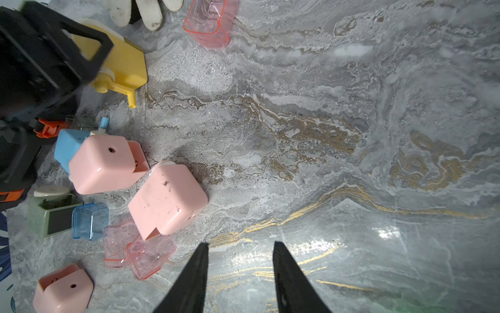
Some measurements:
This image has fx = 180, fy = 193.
What's the remaining forward stroke to the pink pencil sharpener at (170, 199)?
(a) 91 millimeters (b) 61 millimeters
Answer: a
What's the left-right separation from the fingertips to the pink pencil sharpener at (170, 199)?
(a) 81 millimeters to the right (b) 81 millimeters to the left
Answer: b
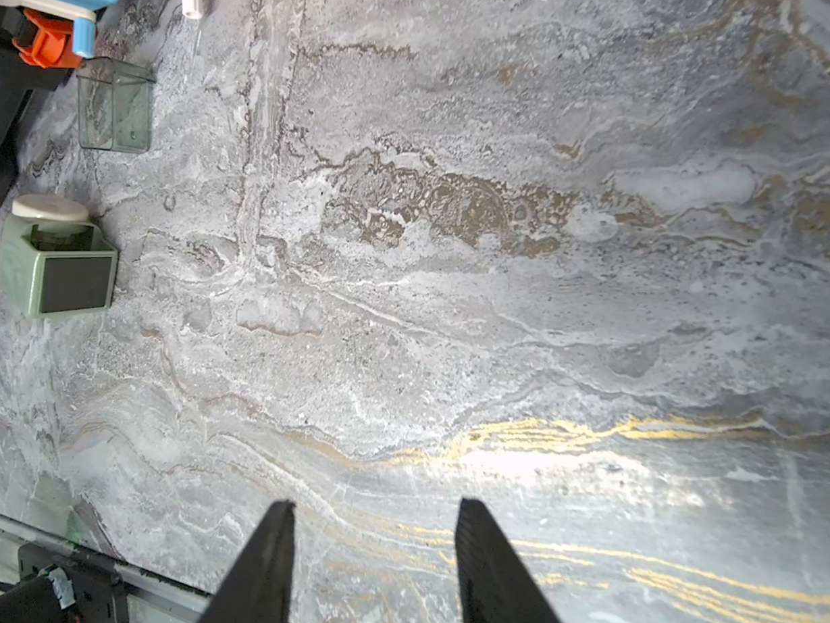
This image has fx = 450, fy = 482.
What's the remaining forward stroke to the green pencil sharpener at (59, 259)?
(a) 327 millimeters (b) 479 millimeters (c) 223 millimeters
Answer: c
What's the left-right separation from the fingertips to the green pencil sharpener at (59, 259)?
(a) 226 millimeters to the left (b) 226 millimeters to the right
Answer: a
